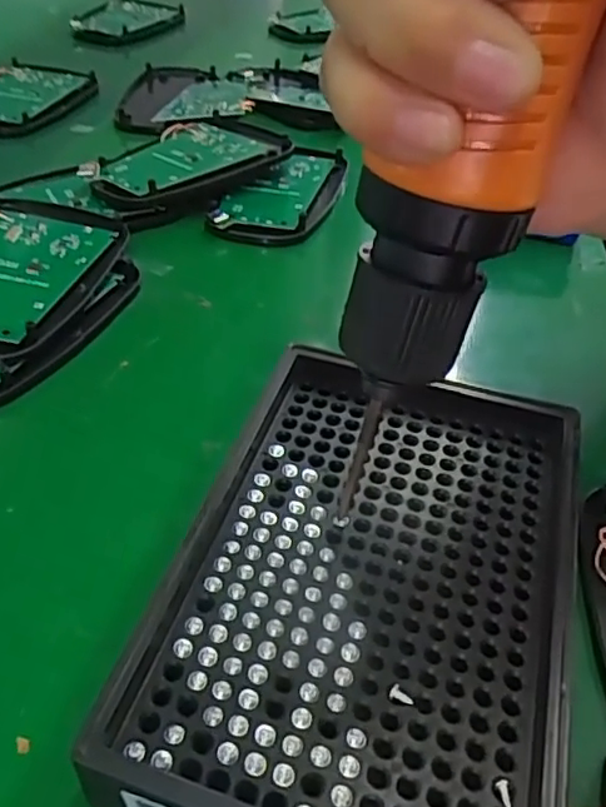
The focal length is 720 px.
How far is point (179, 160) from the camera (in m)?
0.343
